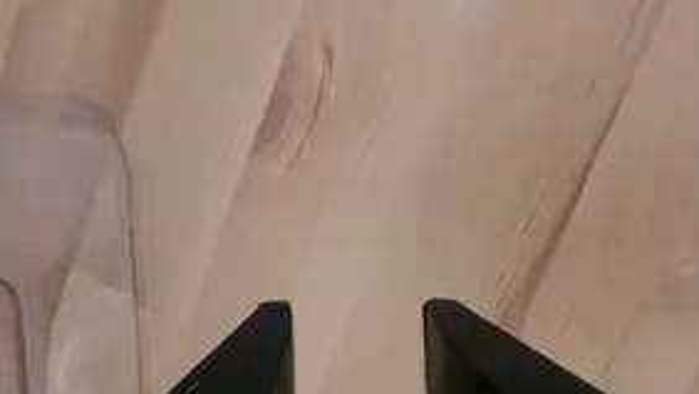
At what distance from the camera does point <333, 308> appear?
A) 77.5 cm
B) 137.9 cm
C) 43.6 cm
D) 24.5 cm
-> D) 24.5 cm
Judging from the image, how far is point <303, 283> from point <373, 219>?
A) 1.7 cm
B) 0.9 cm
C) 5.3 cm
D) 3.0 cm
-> D) 3.0 cm
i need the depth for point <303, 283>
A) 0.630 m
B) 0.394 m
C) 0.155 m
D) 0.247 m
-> D) 0.247 m
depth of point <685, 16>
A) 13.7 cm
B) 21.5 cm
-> B) 21.5 cm
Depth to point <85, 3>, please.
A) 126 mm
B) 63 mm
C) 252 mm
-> C) 252 mm
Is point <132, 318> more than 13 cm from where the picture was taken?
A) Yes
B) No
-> A) Yes
